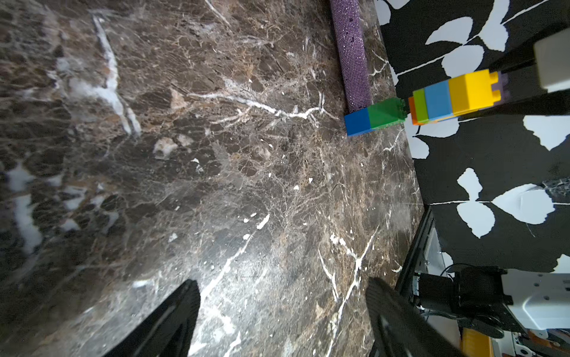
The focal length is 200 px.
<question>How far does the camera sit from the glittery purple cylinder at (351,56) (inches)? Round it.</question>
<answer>Its depth is about 13 in.</answer>
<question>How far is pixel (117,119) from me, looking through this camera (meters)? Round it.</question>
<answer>Roughly 0.13 m from the viewpoint.</answer>
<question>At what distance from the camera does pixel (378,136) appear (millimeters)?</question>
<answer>Roughly 426 mm from the viewpoint.</answer>
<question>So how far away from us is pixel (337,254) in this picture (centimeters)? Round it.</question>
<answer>Maybe 27 cm.</answer>
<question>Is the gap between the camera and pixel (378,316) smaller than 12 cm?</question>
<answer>Yes.</answer>
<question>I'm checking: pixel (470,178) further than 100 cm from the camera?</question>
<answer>No.</answer>
